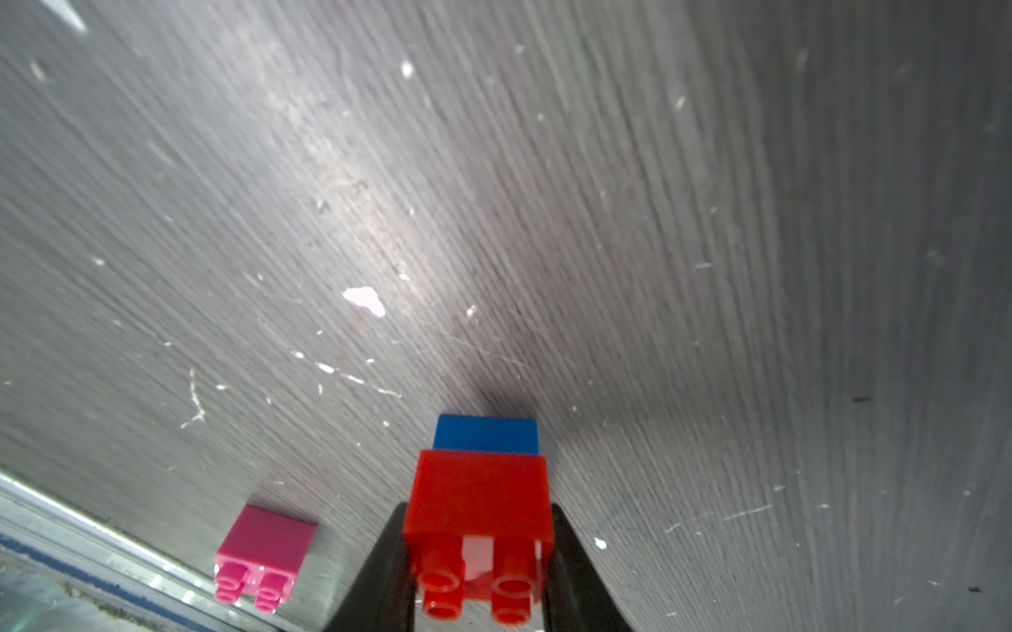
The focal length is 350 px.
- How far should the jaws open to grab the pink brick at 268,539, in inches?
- 1.2 inches
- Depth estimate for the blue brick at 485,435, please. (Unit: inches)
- 4.1 inches
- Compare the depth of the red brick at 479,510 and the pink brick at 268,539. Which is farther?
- the pink brick
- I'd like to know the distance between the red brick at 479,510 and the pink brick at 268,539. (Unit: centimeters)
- 12.1 centimeters
